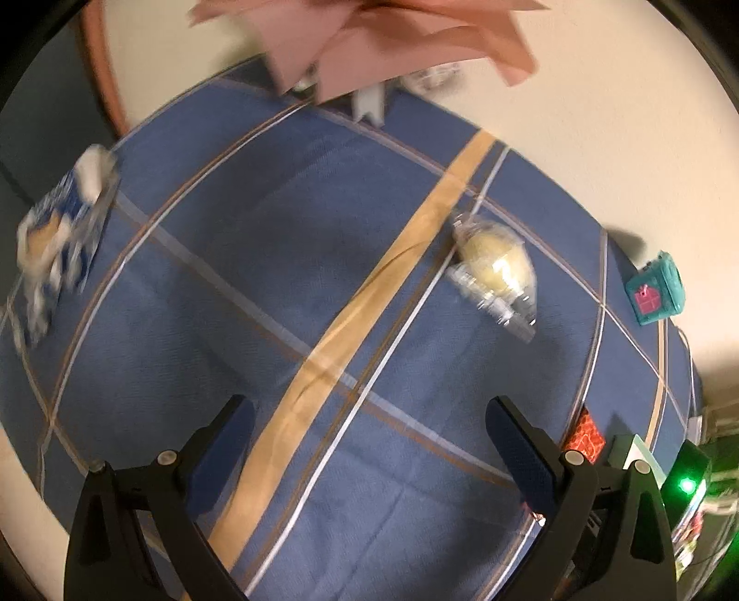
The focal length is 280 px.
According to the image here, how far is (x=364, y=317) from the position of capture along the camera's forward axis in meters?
0.203

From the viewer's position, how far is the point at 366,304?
8.11 inches

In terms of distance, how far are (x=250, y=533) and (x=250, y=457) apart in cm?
6.0

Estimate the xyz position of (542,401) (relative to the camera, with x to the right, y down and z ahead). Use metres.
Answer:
(0.154, 0.074, 0.209)

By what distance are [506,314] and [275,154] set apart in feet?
0.834

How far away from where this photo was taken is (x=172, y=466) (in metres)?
0.057

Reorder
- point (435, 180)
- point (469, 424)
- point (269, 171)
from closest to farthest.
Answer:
point (469, 424) < point (269, 171) < point (435, 180)

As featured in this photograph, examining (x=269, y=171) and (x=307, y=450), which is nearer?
(x=307, y=450)

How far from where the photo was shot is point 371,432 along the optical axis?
7.09 inches

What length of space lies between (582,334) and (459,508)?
0.213m

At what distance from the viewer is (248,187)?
21.9cm

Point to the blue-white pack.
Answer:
[60, 231]

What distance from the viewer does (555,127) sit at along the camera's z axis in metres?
0.250

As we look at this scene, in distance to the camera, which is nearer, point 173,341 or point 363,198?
point 173,341

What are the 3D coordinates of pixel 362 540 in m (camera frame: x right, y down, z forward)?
(-0.004, 0.157, 0.155)

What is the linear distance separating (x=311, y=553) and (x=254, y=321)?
0.566 feet

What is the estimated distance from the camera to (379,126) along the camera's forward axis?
0.272 metres

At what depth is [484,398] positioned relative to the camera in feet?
0.659
